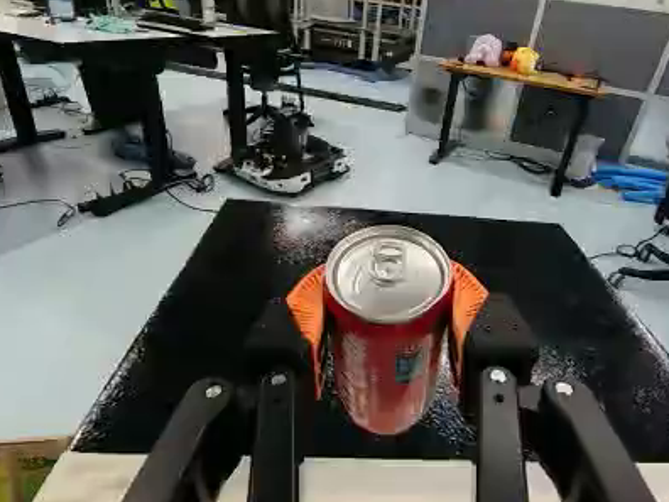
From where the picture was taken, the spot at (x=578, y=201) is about 2.47 meters away.
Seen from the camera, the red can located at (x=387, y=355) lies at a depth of 0.18 meters.
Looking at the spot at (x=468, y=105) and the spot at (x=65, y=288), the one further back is the spot at (x=468, y=105).
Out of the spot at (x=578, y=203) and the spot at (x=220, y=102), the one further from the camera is the spot at (x=220, y=102).
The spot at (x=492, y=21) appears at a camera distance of 2.62 meters.
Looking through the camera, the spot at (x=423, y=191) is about 2.46 meters away.
